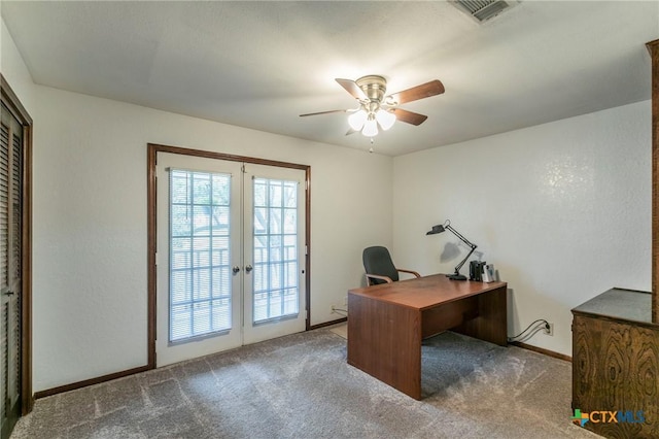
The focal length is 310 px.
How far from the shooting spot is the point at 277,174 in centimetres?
362

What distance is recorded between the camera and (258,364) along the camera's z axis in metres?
2.95

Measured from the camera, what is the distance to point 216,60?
1.98 meters

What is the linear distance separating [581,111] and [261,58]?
290cm

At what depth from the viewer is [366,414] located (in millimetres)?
2189

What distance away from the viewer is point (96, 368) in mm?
2574

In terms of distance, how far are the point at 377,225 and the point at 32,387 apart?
3.87 m

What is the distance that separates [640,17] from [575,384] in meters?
2.21

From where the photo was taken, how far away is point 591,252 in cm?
293

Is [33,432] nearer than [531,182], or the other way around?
[33,432]

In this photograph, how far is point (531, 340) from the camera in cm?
331

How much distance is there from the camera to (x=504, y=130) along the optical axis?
11.3 ft

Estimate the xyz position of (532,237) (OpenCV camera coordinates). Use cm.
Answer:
(216, 19, 332)

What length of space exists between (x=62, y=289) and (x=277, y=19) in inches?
100

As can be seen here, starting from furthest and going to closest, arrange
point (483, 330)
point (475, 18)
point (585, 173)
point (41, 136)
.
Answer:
point (483, 330) → point (585, 173) → point (41, 136) → point (475, 18)

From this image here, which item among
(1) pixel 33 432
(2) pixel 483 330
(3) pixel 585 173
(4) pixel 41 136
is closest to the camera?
(1) pixel 33 432

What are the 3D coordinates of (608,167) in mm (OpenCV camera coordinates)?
(2523, -471, 2834)

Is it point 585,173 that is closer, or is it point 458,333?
point 585,173

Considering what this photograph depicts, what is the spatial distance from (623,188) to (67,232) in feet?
15.3

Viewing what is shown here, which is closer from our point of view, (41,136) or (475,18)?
(475,18)

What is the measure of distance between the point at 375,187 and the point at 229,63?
9.71ft

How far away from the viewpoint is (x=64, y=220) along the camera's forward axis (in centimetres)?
245

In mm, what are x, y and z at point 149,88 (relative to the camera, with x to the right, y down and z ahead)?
(-1381, -1009, 2404)
